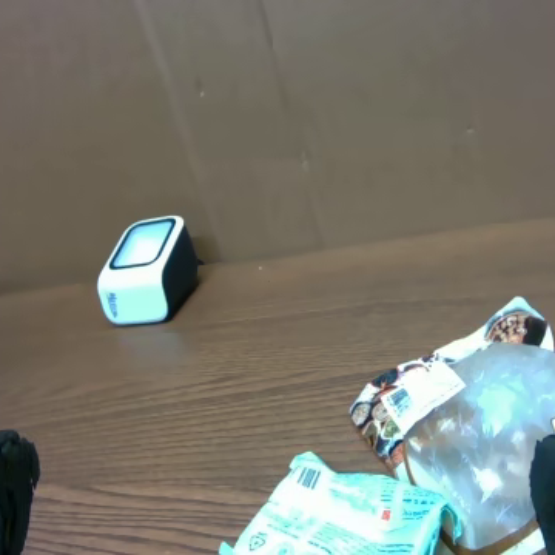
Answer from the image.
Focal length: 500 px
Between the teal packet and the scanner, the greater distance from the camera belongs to the scanner.
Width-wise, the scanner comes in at 0.120 m.
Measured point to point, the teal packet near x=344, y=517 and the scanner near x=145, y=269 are 0.382 m apart.
